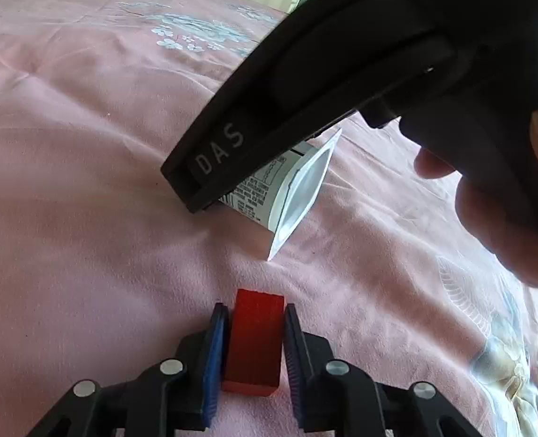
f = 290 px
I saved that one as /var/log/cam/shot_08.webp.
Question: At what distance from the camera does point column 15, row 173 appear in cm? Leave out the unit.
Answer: 10.6

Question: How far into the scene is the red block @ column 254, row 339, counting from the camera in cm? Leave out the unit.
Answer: 10.0

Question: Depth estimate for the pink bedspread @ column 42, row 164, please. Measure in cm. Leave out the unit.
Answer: 11.8

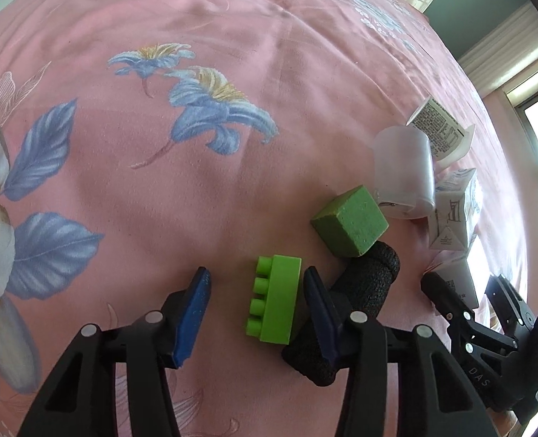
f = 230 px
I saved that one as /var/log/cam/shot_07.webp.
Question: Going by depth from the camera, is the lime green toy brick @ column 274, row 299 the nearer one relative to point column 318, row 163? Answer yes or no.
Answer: Yes

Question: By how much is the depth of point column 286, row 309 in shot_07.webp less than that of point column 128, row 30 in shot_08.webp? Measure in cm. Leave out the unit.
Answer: 21.1

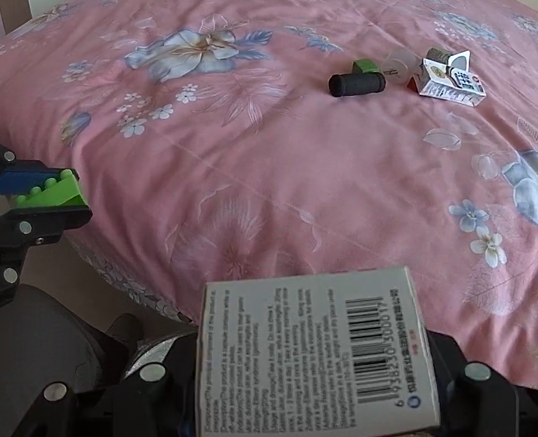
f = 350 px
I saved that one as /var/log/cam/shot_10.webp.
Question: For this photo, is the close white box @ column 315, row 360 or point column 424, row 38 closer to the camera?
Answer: close white box @ column 315, row 360

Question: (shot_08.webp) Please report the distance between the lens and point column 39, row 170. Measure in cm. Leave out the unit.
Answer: 11.5

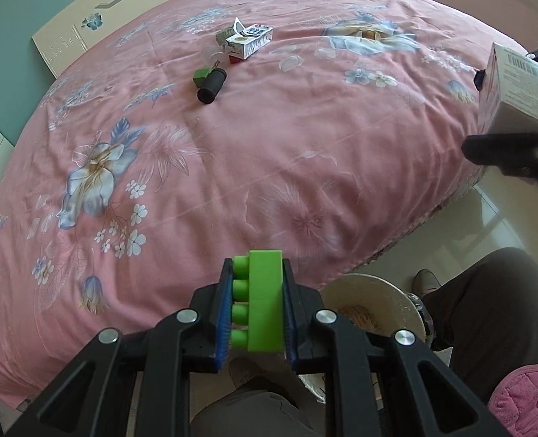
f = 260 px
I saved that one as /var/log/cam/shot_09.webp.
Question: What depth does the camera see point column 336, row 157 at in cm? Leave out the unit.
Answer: 28.5

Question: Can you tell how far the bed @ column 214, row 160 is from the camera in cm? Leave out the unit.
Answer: 31.5

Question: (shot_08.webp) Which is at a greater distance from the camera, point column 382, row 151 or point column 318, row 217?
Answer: point column 382, row 151

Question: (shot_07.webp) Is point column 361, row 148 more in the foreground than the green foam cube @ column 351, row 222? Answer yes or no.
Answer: No

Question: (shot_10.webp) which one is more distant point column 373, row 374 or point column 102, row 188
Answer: point column 102, row 188

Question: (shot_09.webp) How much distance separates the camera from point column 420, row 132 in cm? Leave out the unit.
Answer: 28.7

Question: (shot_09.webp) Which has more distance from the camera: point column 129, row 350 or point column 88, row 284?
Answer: point column 88, row 284

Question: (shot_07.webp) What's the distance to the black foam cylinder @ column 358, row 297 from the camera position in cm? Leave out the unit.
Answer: 10.6

